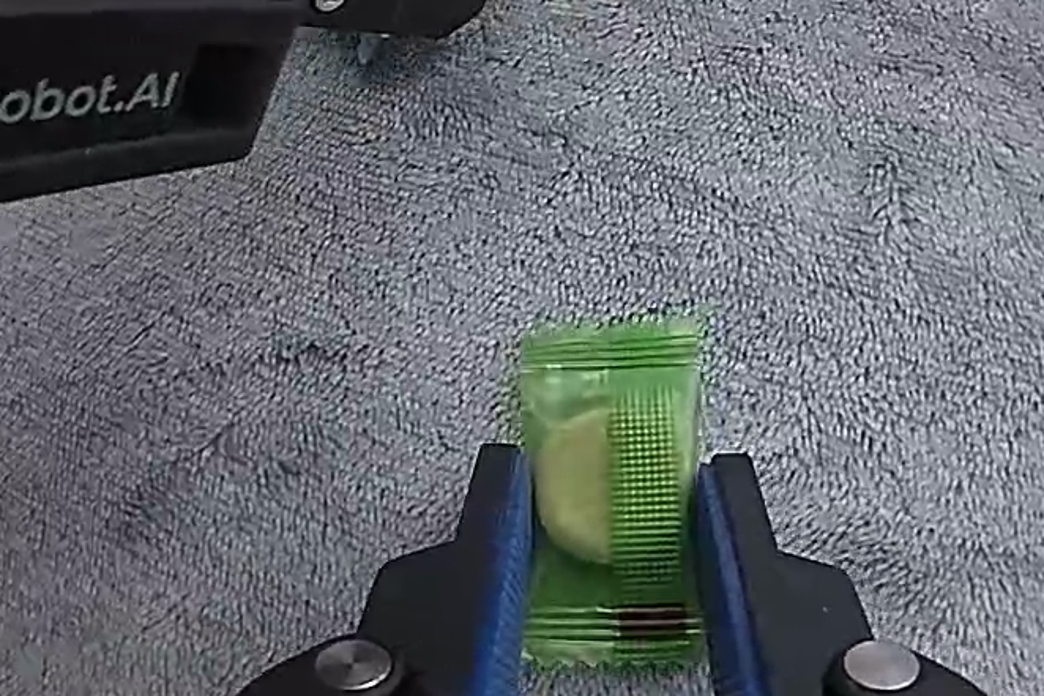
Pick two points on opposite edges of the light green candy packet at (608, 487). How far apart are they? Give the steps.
True span ≈ 4.8 cm
Opposite edges: (606, 670), (611, 322)
Span in pixels = √((611 - 606)² + (670 - 322)²) = 348 px
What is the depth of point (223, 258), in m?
0.147
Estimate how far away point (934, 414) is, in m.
0.132
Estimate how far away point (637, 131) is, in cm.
15.4
